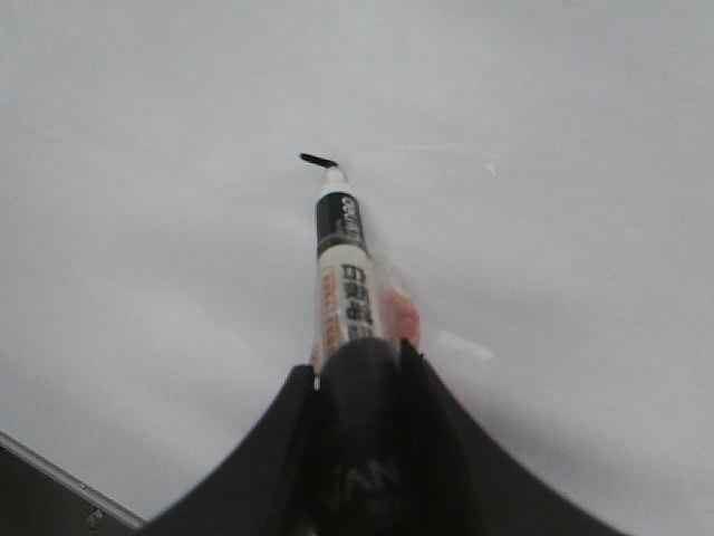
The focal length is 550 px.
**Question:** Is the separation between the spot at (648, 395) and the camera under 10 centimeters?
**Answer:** no

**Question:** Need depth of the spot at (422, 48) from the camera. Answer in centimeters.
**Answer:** 18.8 centimeters

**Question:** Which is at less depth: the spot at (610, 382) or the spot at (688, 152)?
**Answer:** the spot at (688, 152)

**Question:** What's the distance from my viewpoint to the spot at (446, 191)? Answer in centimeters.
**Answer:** 19.2 centimeters

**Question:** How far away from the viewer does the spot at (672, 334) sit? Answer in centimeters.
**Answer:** 17.5 centimeters

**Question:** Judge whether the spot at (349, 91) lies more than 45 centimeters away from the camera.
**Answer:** no

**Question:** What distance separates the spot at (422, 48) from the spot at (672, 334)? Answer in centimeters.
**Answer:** 12.3 centimeters

